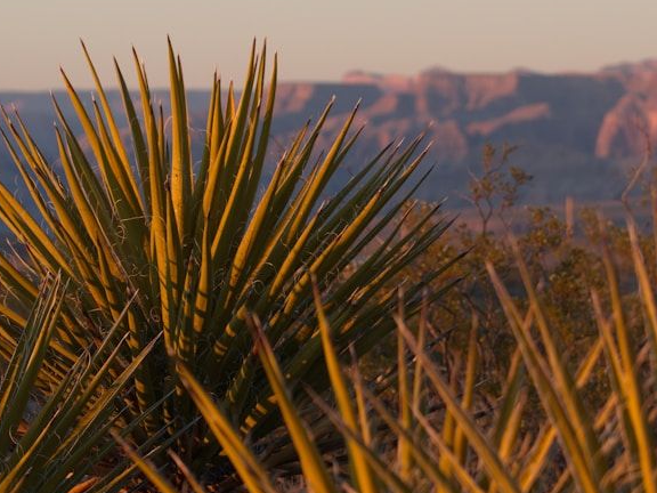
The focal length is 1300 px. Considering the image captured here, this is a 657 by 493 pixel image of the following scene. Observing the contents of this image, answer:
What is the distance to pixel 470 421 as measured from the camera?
2.50 metres

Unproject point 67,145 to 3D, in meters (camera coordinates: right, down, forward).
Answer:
(-1.07, -0.41, 5.45)

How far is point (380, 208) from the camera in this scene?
5355mm

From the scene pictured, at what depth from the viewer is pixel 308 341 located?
4845 millimetres

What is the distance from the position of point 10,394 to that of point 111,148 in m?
1.27

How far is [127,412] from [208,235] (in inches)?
31.1

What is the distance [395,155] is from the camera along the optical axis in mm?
5535

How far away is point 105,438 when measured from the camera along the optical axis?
193 inches

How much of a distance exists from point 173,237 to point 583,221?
36.6 ft

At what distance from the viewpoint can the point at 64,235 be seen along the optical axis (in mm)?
5374

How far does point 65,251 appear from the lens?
5.42m

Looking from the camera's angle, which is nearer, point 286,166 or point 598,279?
point 286,166

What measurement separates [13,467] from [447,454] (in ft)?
7.32

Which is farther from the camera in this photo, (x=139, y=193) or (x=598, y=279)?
(x=598, y=279)

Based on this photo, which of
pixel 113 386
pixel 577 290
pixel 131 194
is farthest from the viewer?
pixel 577 290

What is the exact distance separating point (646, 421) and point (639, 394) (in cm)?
5

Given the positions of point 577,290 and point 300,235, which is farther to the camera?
point 577,290

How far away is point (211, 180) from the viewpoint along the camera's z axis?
16.8 ft

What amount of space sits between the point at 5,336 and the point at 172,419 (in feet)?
2.51

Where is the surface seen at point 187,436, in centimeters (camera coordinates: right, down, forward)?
(-53, 72, 502)

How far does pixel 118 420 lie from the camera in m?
5.04

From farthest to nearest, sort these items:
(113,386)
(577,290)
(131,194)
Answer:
(577,290), (131,194), (113,386)

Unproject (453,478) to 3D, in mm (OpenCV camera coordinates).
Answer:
(259, 482, 2697)
